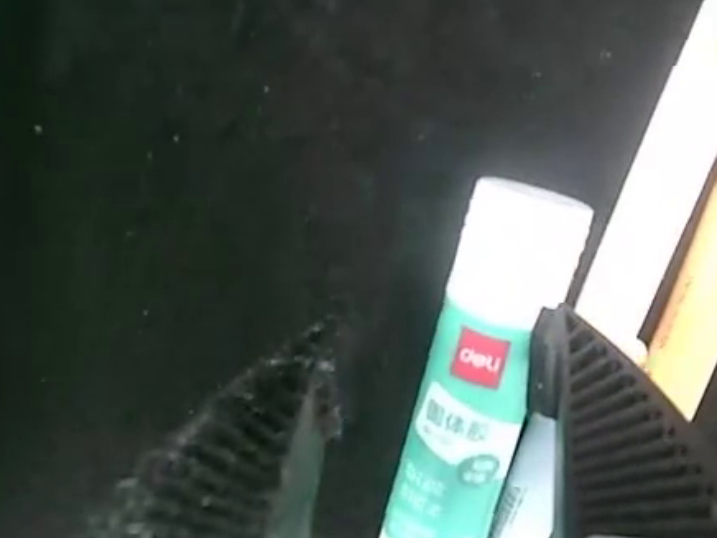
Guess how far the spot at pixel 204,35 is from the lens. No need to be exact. about 124 mm
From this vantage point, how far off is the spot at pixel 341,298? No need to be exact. about 137 mm
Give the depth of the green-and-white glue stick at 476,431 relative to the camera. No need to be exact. about 132 mm
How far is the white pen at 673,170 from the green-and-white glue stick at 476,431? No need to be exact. about 58 mm
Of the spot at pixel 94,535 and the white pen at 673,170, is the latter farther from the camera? yes
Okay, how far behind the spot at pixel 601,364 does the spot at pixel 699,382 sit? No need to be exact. about 24 mm
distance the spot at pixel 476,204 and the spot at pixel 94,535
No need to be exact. about 74 mm
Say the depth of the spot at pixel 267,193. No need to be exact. about 132 mm
